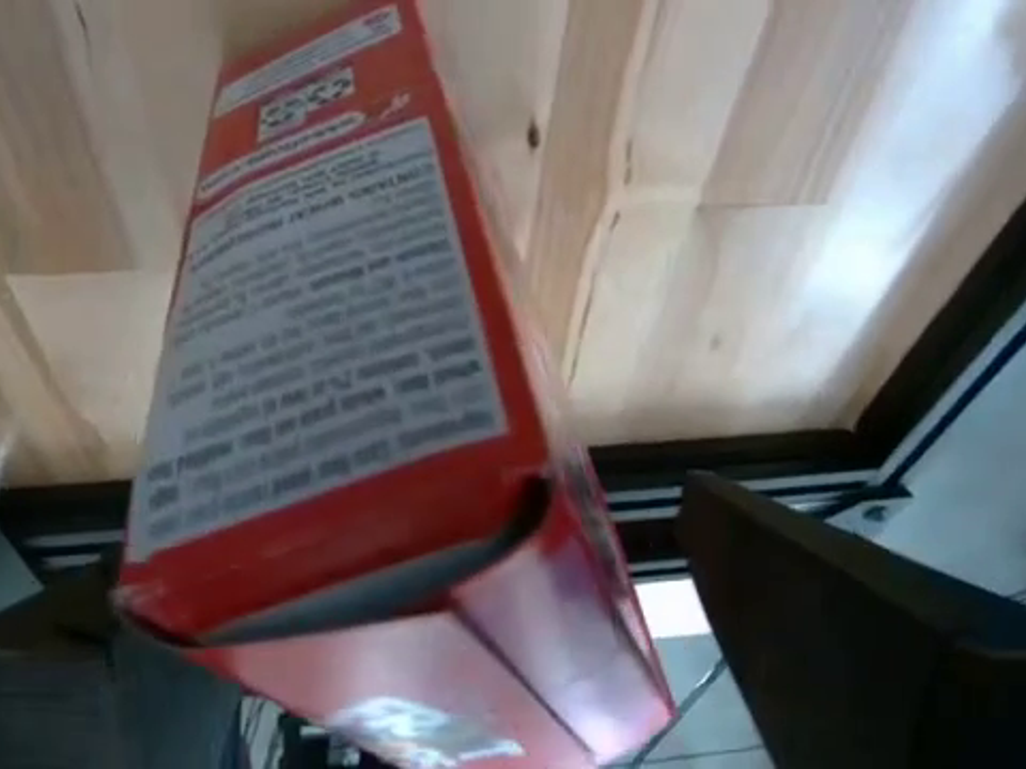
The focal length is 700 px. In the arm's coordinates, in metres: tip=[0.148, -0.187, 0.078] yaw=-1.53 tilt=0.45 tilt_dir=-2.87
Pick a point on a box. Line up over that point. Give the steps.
Box: pixel (375, 562)
Going straight down, the gripper lands at: (423, 198)
Offset right in the picture ≈ -0.018 m
Offset up in the picture ≈ 0.040 m (measured in the arm's xy plane; from this camera angle, the point appears below the landing spot)
Picture right, in the arm's axes = (cos(yaw), sin(yaw)) = (cos(-1.53), sin(-1.53)) = (0.041, -0.999)
Picture up, in the arm's axes = (-sin(yaw), cos(yaw)) = (0.999, 0.041)
Move = offset right · picture right + offset up · picture up = -0.018 · (0.041, -0.999) + 0.040 · (0.999, 0.041) = (0.039, 0.020) m
New position = tip + move = (0.148, -0.187) + (0.039, 0.020) = (0.187, -0.167) m
Length of the move = √(0.039² + 0.020²) = 0.044 m
Lined up to begin with (within 0.02 m)? 0.044 ≥ 0.02, so no
